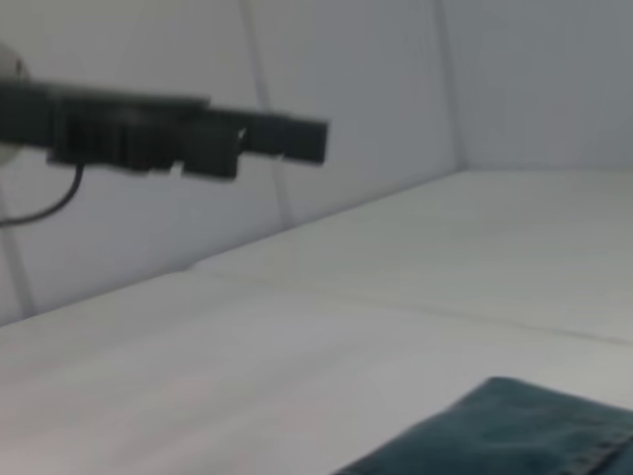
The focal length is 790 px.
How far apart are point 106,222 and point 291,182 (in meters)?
0.279

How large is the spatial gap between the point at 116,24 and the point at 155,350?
0.414 m

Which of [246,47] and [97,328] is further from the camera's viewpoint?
[246,47]

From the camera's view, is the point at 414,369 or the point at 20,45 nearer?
the point at 414,369

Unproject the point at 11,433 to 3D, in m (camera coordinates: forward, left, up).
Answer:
(0.570, 0.216, -0.139)

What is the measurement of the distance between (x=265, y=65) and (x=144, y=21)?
0.595 ft

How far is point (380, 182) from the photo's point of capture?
1212 mm

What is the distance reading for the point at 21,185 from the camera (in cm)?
85.8

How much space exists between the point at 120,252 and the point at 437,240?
37.5 cm

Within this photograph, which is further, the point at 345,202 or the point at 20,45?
the point at 345,202

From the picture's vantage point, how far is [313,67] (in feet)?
3.625

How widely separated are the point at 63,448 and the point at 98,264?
16.36 inches

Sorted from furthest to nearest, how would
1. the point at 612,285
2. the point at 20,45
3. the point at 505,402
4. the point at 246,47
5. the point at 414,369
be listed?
the point at 246,47 > the point at 20,45 > the point at 612,285 > the point at 414,369 > the point at 505,402

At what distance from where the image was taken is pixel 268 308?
2.518 ft

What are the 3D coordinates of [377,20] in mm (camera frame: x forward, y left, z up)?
(1172, -91, 324)

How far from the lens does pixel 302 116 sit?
109.9 cm

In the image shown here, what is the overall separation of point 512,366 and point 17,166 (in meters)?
0.572

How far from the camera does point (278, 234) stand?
43.19 inches

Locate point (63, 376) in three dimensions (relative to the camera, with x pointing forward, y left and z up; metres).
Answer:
(0.673, 0.213, -0.117)

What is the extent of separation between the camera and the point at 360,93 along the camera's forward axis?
116.6cm

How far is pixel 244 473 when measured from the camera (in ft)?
1.508

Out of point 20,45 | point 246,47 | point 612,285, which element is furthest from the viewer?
point 246,47

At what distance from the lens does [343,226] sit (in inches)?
42.52
